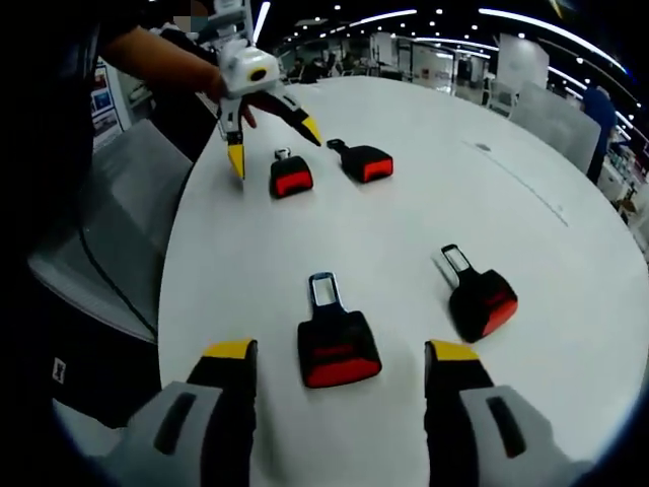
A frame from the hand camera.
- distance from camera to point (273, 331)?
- 15.3 cm
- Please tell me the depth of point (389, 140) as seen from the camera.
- 35.1 cm
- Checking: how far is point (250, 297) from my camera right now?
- 17.4 cm
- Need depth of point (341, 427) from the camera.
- 10.3 cm
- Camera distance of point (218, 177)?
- 33.1 cm
